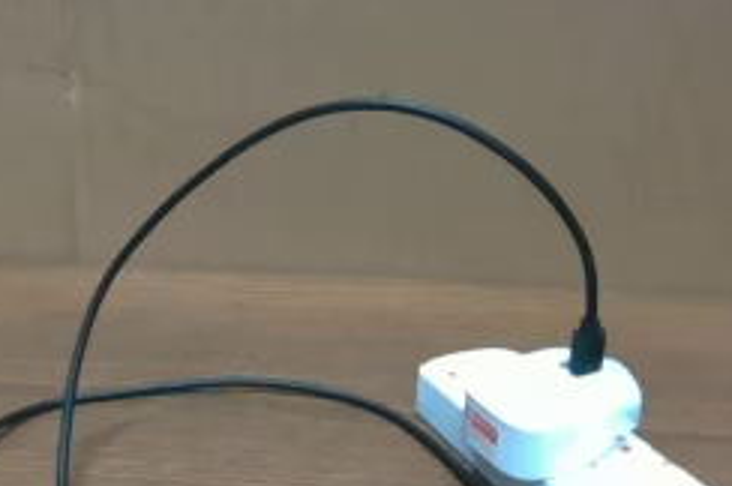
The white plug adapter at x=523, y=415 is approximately 7.2 centimetres in width.
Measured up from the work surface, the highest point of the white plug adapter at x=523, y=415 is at 5.8 centimetres.
